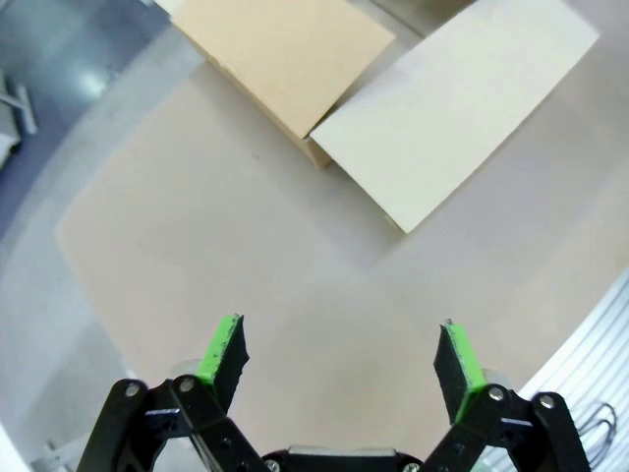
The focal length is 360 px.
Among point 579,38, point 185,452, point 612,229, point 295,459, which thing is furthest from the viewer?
point 185,452

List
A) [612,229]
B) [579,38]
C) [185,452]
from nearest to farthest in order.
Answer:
1. [579,38]
2. [612,229]
3. [185,452]

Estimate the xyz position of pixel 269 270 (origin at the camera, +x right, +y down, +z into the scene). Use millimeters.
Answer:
(-53, 34, 413)

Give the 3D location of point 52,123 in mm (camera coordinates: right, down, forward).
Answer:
(-1451, -652, 1520)

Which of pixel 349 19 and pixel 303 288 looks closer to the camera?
pixel 349 19

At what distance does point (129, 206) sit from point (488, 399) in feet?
1.579

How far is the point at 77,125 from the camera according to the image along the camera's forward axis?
4.875ft

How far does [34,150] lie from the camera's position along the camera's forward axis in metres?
1.526

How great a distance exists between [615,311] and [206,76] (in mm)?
658

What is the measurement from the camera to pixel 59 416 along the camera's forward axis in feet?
4.699

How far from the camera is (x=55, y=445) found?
1427 millimetres

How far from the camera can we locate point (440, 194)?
0.920 feet

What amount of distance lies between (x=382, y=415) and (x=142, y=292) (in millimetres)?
342

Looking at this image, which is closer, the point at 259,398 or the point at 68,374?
the point at 259,398

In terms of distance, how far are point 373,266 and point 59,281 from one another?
1724 millimetres

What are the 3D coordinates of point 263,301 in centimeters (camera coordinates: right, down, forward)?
(-6.0, 7.0, 41.1)

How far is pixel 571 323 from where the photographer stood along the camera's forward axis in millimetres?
354

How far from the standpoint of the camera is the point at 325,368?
1.297ft

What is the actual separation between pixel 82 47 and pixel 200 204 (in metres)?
1.958

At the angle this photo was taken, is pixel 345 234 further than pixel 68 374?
No

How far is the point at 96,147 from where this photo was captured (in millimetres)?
1457

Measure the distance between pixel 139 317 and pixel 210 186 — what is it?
202 millimetres

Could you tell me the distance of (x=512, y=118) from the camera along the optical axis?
28.3cm
